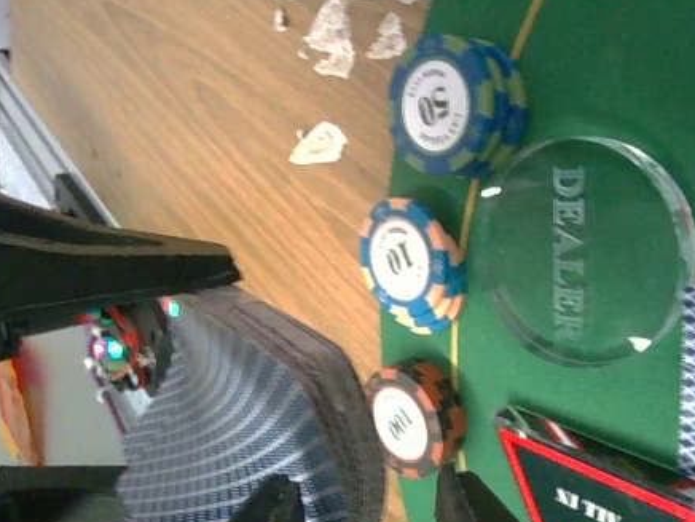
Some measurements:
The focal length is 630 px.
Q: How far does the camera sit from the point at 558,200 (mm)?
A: 159
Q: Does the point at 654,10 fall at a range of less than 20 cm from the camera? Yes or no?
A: yes
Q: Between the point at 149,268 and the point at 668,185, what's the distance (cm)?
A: 11.6
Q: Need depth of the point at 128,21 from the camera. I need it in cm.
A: 36.8
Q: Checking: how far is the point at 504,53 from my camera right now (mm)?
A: 173
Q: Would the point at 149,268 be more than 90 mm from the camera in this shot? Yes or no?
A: yes
